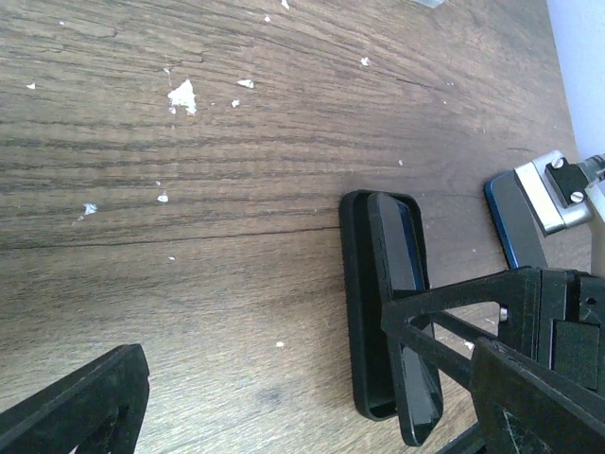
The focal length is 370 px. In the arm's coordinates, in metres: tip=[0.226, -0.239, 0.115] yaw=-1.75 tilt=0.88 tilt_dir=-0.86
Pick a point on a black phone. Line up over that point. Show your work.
Black phone: at (400, 270)
Spot straight below the gripper: (177, 339)
Offset right in the picture ~ 0.131 m
Offset up in the picture ~ 0.037 m
Picture right, in the arm's axes = (cos(yaw), sin(yaw)) = (cos(-1.75), sin(-1.75)) = (-0.178, -0.984)
Picture up, in the arm's axes = (-sin(yaw), cos(yaw)) = (0.984, -0.178)
Move = offset right * picture right + offset up * picture up = 0.131 * (-0.178, -0.984) + 0.037 * (0.984, -0.178) = (0.013, -0.135) m
Target = tip + move = (0.226, -0.239) + (0.013, -0.135) = (0.239, -0.374) m
Distance to move = sqrt(0.013**2 + (-0.135)**2) = 0.136 m
Already lined up (within 0.02 m)? 0.136 >= 0.02, so no
